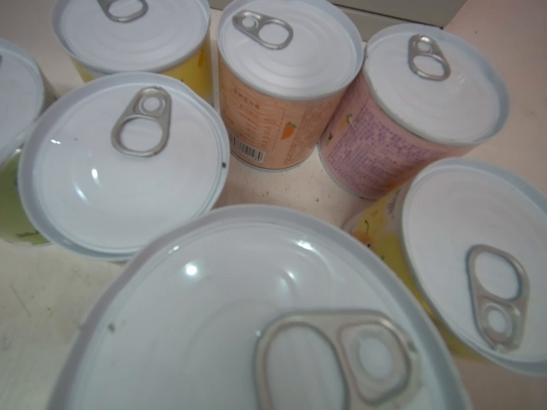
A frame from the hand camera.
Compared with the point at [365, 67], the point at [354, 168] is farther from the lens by 2.6 centimeters.
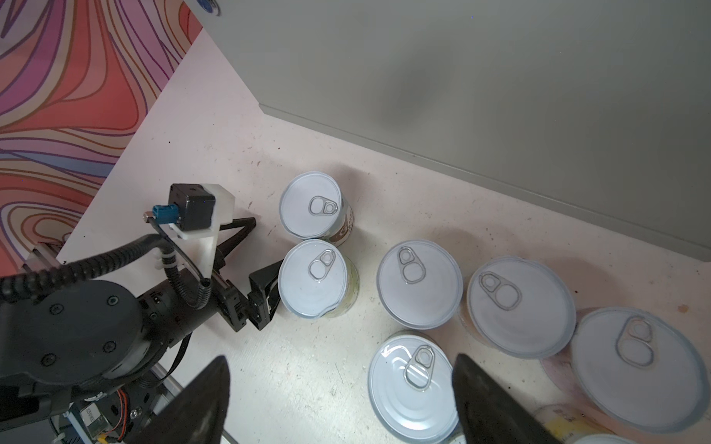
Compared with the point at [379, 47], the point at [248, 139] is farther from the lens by 20.4 centimeters.
